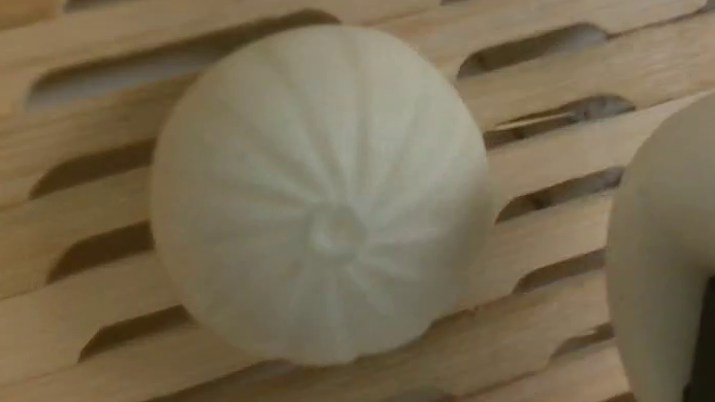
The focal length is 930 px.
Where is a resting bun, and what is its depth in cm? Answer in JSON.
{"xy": [321, 192], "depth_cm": 12.5}
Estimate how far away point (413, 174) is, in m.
0.131
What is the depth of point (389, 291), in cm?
13.1
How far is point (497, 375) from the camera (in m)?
0.168
